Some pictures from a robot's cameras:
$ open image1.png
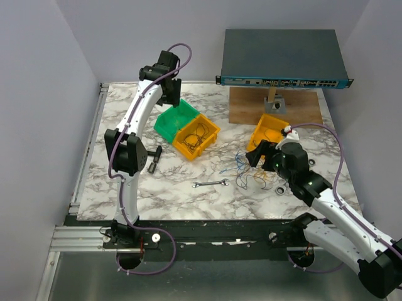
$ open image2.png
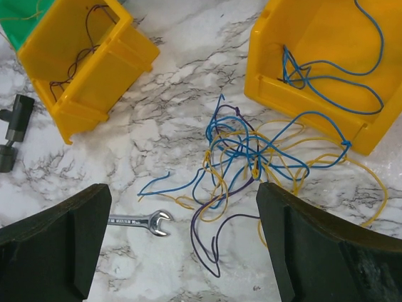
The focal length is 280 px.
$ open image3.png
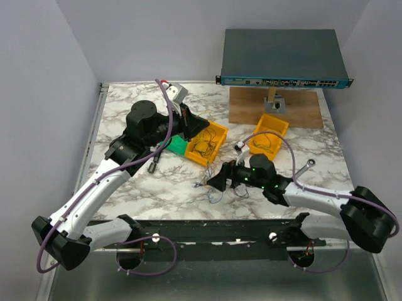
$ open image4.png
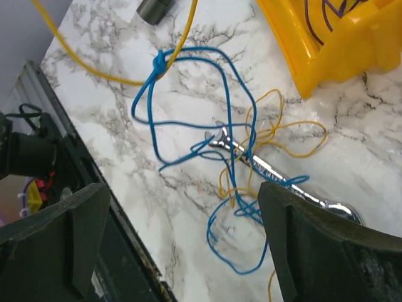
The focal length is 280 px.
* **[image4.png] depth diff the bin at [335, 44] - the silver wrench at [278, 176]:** -7.1 centimetres.
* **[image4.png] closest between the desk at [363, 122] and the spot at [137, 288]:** The desk at [363, 122].
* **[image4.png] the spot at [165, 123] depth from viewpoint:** 31.0 centimetres.
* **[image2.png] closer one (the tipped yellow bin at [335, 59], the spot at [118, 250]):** The tipped yellow bin at [335, 59].
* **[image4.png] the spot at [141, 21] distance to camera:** 37.4 centimetres.
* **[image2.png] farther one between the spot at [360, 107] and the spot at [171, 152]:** The spot at [171, 152].
